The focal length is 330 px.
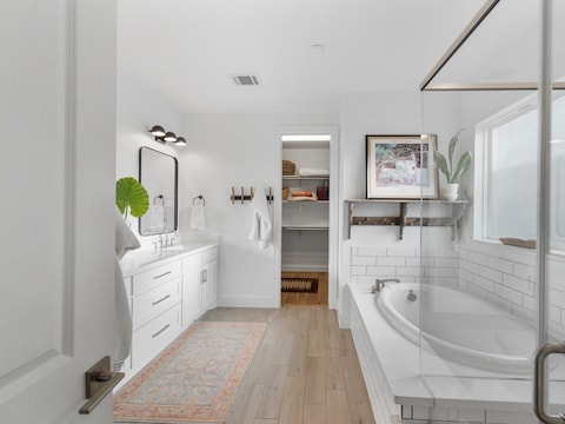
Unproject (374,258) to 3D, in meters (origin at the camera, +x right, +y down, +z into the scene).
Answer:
(0.95, 0.47, 3.32)

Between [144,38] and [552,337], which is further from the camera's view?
[144,38]

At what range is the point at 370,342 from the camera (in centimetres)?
192

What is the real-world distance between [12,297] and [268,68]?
106 inches

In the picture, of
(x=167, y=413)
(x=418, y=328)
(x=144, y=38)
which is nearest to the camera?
(x=418, y=328)

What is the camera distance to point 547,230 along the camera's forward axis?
0.72m

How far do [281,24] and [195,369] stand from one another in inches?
98.7

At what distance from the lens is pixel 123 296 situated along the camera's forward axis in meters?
1.29

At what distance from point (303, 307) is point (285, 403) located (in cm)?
196

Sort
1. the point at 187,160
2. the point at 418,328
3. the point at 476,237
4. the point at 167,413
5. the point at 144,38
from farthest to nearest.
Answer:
the point at 187,160
the point at 144,38
the point at 167,413
the point at 418,328
the point at 476,237

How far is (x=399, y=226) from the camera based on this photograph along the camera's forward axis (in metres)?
3.31

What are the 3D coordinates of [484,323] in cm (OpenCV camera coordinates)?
(65, 36, 102)

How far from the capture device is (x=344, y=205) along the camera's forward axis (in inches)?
137

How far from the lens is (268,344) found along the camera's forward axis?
9.78 ft

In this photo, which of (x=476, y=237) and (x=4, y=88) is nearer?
(x=4, y=88)

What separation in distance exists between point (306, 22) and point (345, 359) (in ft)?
8.15

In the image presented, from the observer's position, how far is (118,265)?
1.23 meters

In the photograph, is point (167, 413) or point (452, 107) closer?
point (452, 107)

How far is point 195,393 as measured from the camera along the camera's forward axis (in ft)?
7.32

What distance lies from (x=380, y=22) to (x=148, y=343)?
2823 millimetres

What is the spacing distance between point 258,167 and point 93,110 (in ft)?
11.1

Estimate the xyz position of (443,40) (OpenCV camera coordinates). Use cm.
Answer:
(115, -122, 228)

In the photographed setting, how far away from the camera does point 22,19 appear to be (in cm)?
57
